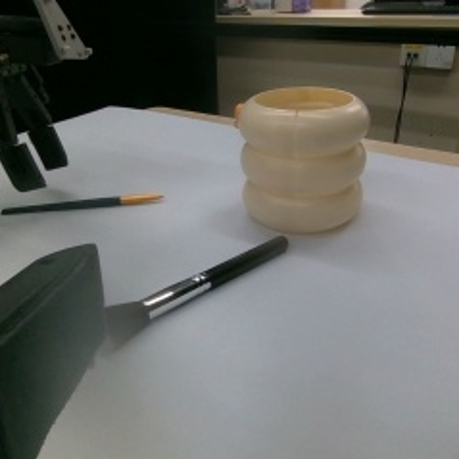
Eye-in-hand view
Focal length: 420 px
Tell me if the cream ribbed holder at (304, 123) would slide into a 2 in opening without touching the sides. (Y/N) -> N
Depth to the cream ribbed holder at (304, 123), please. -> 0.289 m
